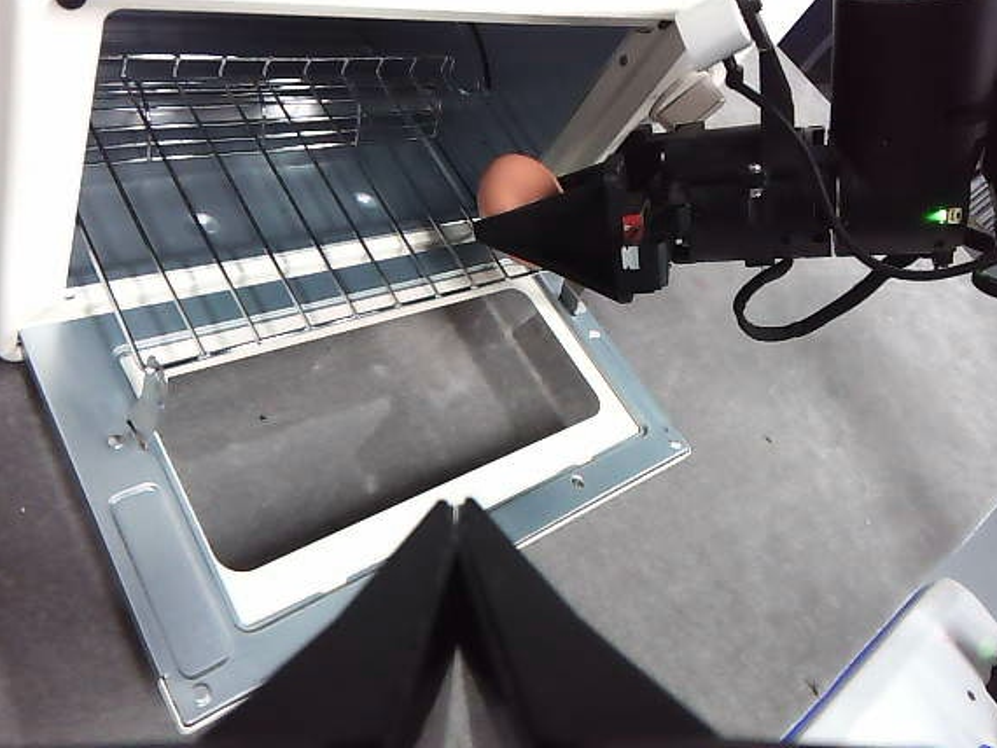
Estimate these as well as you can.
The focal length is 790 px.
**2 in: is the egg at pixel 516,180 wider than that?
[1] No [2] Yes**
1

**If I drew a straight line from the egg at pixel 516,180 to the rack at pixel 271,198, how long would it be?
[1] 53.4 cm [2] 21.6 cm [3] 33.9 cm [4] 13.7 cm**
4

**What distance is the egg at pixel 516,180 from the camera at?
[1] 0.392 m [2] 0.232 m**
1

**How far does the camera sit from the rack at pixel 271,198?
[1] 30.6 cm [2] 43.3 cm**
2

